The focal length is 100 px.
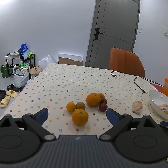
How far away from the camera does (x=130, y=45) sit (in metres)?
1.62

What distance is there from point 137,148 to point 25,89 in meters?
0.33

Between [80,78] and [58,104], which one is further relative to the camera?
[80,78]

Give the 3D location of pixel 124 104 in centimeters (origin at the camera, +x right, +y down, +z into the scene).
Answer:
(14.1, 7.0, 31.2)

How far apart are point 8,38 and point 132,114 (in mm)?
2314

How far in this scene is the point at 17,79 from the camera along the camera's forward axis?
1.35m

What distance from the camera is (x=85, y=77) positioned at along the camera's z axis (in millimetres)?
452

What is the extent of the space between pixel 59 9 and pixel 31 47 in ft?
2.92

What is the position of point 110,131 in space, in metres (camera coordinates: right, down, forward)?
(0.021, 0.037, 0.067)

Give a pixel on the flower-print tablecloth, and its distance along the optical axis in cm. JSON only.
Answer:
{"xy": [65, 82], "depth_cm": 37.2}

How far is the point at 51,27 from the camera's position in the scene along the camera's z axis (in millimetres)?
1422

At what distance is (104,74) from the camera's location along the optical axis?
527 mm

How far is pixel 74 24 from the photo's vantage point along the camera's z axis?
1.43m

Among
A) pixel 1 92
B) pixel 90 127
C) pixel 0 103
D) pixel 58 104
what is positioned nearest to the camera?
pixel 90 127

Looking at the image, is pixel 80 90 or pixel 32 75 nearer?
pixel 80 90

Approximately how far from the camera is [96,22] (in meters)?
1.42

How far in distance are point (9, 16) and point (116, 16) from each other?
212.6cm

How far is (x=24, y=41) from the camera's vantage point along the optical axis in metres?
1.48
